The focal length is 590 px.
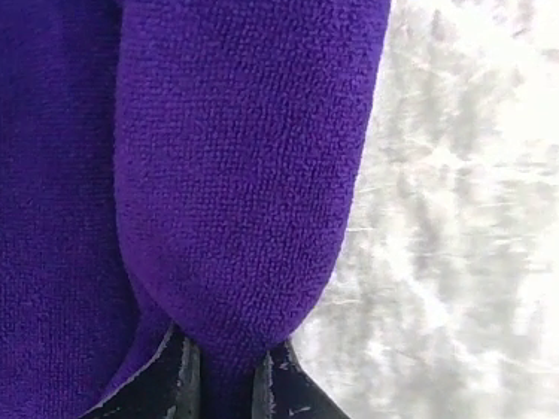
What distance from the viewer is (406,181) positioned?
6.87 inches

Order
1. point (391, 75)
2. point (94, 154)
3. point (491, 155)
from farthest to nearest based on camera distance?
point (491, 155) → point (391, 75) → point (94, 154)

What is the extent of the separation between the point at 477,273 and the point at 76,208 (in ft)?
0.426

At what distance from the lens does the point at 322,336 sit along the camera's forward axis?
0.583ft

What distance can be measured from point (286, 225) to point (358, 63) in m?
0.034

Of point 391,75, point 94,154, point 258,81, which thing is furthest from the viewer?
point 391,75

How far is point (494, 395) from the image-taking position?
215 millimetres

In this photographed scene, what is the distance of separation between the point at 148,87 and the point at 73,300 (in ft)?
0.193

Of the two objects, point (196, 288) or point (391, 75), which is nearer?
point (196, 288)

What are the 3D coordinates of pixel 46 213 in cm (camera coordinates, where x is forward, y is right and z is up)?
(13.4, -5.4, -0.1)

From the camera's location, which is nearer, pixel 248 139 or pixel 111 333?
pixel 248 139

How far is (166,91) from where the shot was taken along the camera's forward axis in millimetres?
113

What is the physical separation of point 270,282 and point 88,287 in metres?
0.050

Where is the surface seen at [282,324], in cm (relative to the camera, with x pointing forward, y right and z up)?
(12.2, 0.1, -2.4)

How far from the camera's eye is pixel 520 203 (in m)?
0.194

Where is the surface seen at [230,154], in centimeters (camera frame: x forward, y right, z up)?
(11.3, -0.9, 1.0)

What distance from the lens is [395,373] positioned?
7.60 inches

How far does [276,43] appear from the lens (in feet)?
0.357

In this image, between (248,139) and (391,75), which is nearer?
(248,139)

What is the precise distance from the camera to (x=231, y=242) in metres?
0.116

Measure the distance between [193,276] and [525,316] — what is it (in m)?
0.142

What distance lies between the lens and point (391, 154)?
0.559 feet
